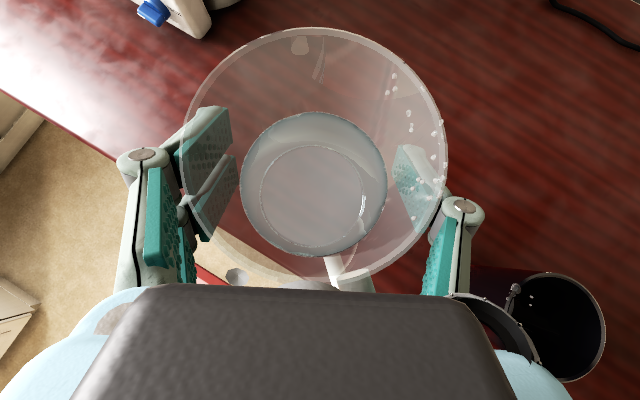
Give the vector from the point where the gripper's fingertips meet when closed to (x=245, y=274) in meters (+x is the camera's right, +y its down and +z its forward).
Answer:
(-0.005, 0.025, -0.106)

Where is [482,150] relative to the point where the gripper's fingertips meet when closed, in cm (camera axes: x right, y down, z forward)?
(18.6, -3.8, 16.3)

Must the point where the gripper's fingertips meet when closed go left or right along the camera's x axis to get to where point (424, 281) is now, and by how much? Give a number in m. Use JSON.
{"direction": "right", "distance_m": 0.037}

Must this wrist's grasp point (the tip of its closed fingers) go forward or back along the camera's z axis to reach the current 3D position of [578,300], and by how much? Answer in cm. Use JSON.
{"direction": "forward", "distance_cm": 5.5}

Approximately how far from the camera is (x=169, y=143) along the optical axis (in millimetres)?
94

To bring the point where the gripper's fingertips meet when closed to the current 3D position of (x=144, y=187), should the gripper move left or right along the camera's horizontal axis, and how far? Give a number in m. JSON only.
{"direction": "left", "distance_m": 0.046}

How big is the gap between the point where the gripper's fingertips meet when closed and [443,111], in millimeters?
237

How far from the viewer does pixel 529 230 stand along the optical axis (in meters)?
0.284

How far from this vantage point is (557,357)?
18.8 centimetres

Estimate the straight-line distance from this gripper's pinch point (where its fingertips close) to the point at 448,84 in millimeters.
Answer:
259

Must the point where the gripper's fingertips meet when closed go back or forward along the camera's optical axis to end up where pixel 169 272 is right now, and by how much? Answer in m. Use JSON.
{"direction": "back", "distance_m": 0.072}

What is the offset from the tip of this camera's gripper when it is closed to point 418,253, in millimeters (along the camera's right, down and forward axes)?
(107, 74, 146)

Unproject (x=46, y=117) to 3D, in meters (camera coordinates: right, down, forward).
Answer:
(-0.300, -0.090, 0.287)

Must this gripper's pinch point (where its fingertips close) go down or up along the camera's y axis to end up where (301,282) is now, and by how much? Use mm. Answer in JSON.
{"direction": "down", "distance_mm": 26}

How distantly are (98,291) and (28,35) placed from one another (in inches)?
47.93

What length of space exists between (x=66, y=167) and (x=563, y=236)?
5.675 feet

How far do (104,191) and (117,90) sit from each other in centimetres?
119.8

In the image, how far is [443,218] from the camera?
0.097 meters

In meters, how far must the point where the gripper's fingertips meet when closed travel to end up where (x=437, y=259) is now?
0.074

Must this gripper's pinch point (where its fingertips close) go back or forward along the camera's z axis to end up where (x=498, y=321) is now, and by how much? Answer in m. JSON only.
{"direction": "back", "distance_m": 0.084}
